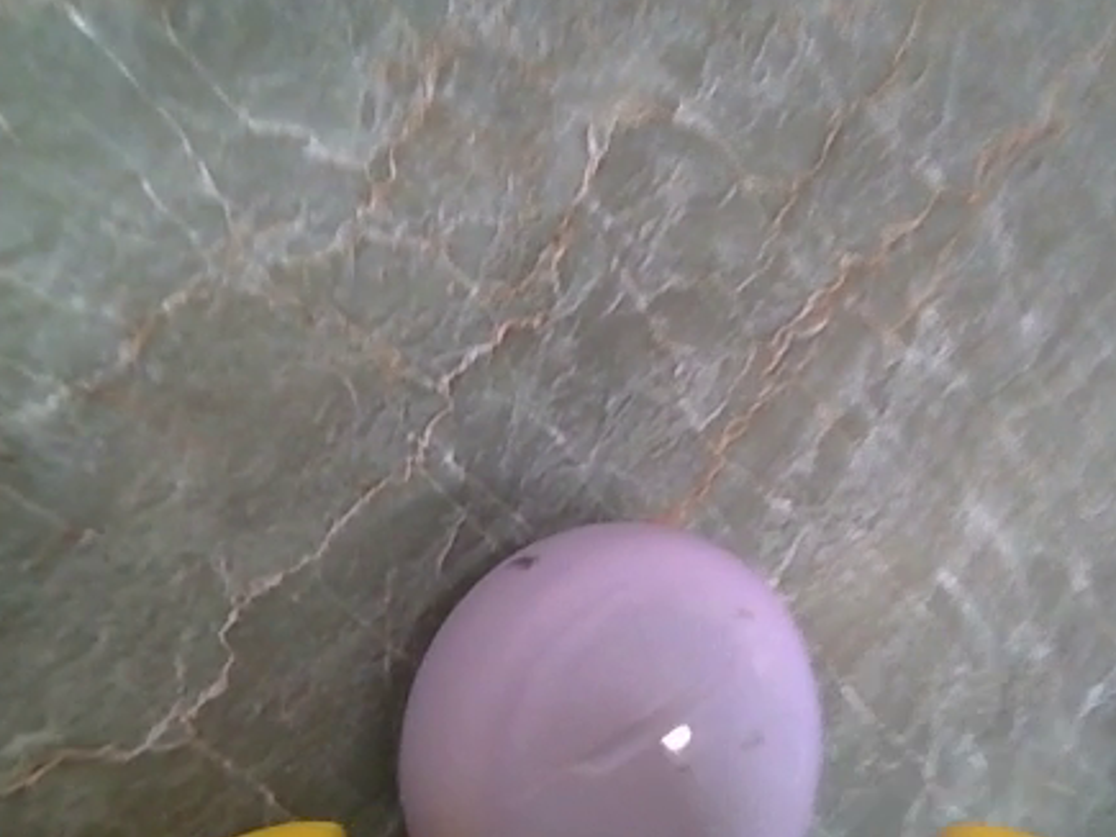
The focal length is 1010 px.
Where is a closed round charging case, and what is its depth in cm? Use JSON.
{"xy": [609, 753], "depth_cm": 9.5}
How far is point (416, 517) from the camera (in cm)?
11.0
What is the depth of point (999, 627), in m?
0.17
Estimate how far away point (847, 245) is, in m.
0.15
